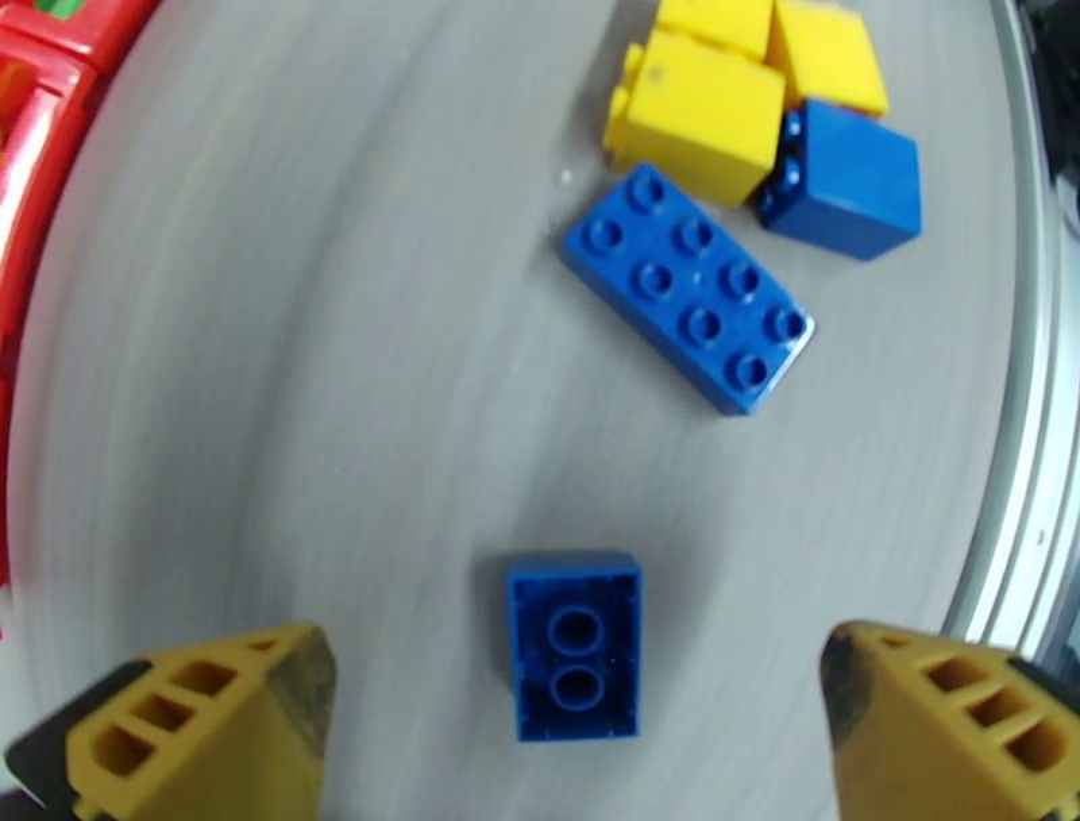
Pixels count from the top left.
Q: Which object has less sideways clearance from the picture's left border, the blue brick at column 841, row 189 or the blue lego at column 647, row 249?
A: The blue lego
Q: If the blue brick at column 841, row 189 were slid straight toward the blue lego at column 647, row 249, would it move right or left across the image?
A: Left
